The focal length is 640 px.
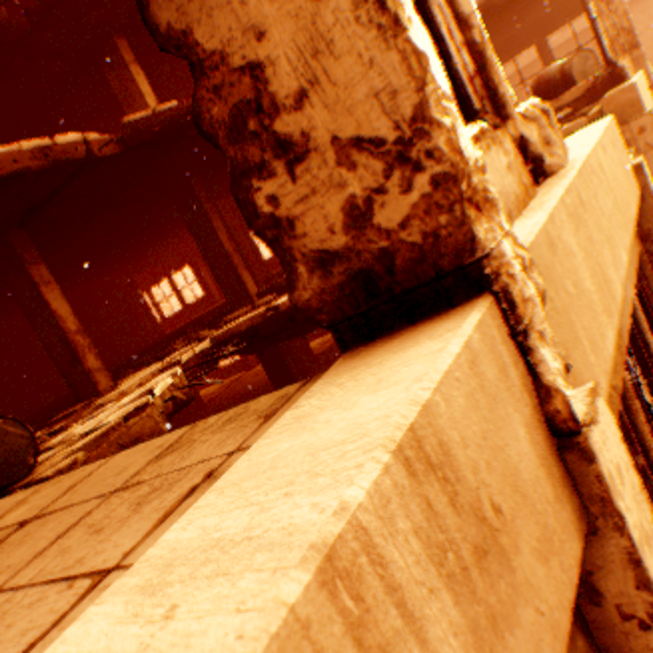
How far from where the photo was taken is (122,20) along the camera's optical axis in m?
13.0

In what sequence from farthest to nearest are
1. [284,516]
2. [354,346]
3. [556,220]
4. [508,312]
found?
[556,220]
[354,346]
[508,312]
[284,516]

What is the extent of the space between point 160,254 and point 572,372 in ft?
75.7

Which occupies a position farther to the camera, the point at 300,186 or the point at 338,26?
the point at 300,186

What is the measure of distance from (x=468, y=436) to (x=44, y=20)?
40.1 ft

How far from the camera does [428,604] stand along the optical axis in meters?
0.99

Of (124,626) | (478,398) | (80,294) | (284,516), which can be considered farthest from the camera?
(80,294)

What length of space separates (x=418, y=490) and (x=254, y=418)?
104 cm

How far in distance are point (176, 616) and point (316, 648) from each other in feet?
0.64

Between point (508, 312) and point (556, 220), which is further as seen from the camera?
point (556, 220)

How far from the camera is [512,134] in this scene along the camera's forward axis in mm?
3401

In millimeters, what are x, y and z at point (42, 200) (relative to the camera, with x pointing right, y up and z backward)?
(-4021, 1759, -8880)

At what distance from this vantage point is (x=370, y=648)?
82 centimetres

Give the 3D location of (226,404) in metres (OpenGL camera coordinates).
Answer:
(-3.41, -2.68, -21.24)

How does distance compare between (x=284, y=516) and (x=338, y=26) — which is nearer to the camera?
(x=284, y=516)

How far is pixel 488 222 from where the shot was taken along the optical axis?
1.90 m

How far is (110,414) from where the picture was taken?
573cm

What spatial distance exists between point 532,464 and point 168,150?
380 inches

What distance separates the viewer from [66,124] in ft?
51.5

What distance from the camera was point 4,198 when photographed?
7.90 m

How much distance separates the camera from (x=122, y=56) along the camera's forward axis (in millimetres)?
13237

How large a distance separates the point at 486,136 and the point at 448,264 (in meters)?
1.56

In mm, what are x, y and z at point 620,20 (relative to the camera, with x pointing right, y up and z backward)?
(5414, 5653, -14789)
